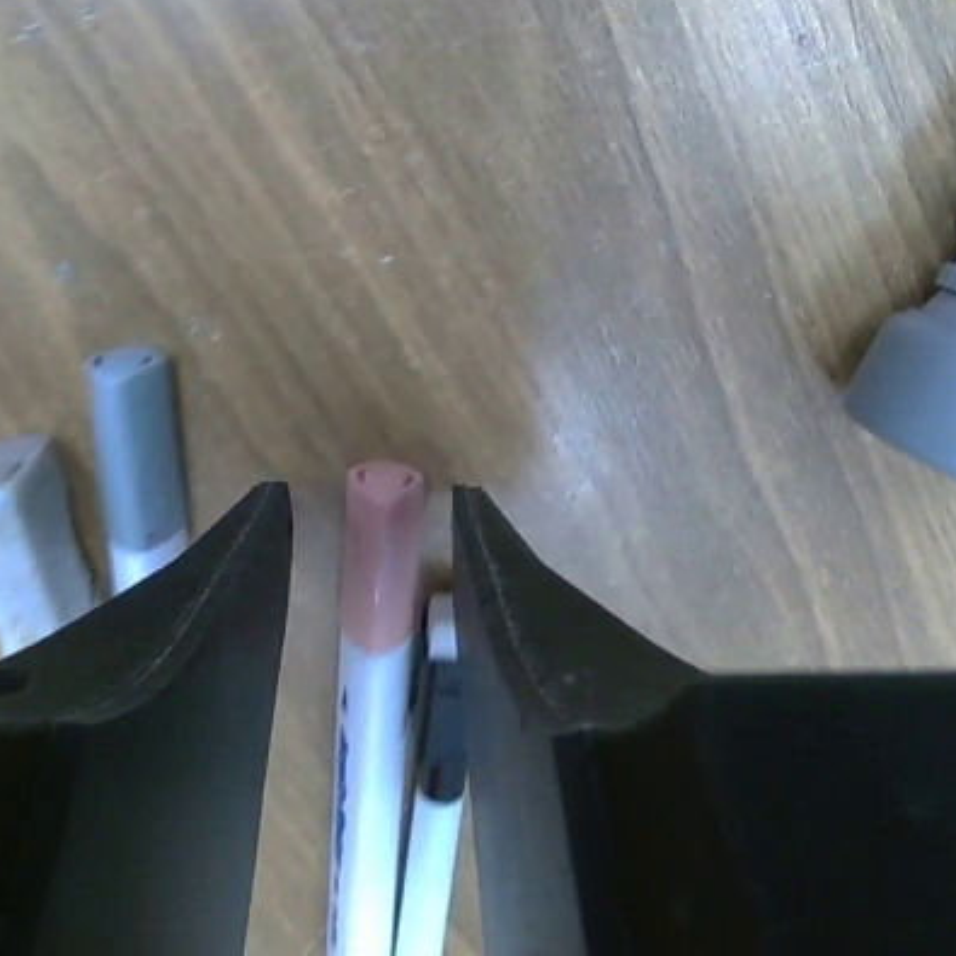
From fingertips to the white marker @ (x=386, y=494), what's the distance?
3 millimetres
